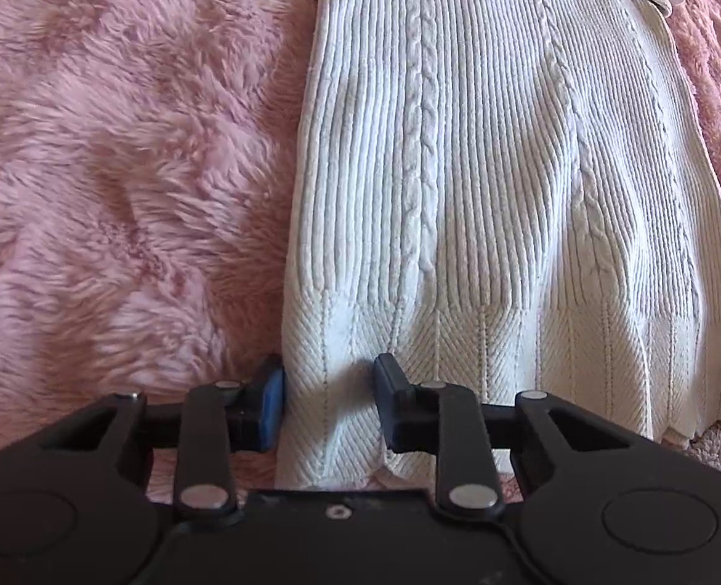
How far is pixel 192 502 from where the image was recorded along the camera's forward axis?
2.32 inches

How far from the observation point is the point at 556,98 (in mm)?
215

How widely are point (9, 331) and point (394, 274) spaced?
0.456 feet

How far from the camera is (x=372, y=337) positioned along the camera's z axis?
161 mm

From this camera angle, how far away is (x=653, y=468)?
63mm

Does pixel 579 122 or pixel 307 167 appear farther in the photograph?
pixel 579 122

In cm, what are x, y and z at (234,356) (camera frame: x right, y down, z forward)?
(-4.1, 2.1, 14.6)

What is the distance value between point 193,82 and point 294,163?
5.4 centimetres

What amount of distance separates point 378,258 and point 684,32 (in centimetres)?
42.2

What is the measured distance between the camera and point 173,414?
9.1 centimetres

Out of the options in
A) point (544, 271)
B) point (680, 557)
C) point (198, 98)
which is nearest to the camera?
point (680, 557)

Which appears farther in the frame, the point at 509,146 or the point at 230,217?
the point at 509,146

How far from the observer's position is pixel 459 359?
0.17 m

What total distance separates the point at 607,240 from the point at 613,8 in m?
0.22

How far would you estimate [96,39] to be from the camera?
0.15 meters

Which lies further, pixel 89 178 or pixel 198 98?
pixel 198 98

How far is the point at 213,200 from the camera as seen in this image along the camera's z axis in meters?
0.15

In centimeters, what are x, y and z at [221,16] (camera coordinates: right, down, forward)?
(-6.0, -12.0, 16.9)

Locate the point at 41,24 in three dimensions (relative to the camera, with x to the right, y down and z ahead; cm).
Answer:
(-14.1, -11.5, 14.0)

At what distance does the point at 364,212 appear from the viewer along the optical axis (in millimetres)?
168

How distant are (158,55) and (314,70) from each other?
0.07 m

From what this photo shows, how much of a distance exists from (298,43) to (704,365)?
0.28 meters

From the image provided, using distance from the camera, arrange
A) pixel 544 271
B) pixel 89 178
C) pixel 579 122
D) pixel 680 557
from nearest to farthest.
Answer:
pixel 680 557 → pixel 89 178 → pixel 544 271 → pixel 579 122
